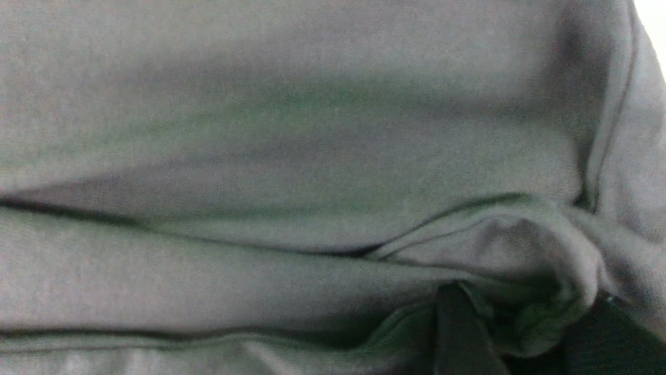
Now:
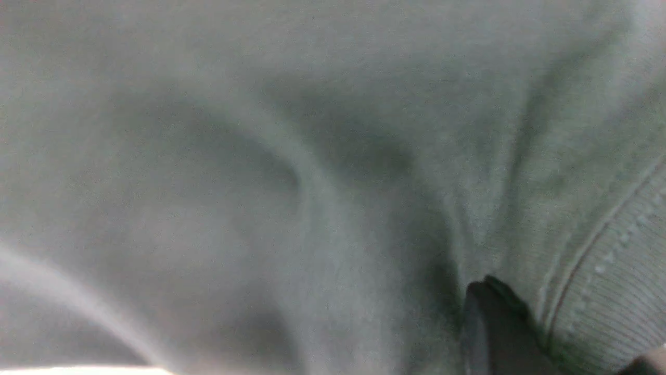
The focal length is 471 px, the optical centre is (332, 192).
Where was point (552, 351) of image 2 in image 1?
on the gripper
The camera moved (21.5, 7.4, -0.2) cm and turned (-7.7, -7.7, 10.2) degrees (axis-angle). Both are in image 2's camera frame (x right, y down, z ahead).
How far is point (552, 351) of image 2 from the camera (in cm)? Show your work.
Match in image 1: it moves with the camera, so can't triangulate
Depth by eye: about 10.6 cm
